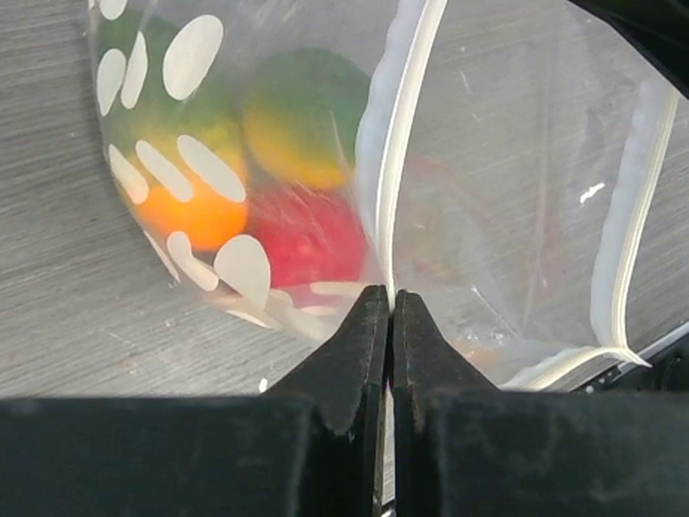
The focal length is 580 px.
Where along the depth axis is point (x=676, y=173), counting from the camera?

Estimated at 516 mm.

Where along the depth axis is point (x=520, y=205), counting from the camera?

Estimated at 446 mm.

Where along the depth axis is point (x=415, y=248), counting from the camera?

Estimated at 413 mm.

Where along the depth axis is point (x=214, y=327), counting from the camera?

Estimated at 362 mm.

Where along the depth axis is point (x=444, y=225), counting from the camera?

Estimated at 421 mm.

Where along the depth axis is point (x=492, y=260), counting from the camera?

Estimated at 438 mm.

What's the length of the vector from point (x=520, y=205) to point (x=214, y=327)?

Somewhere around 246 mm.

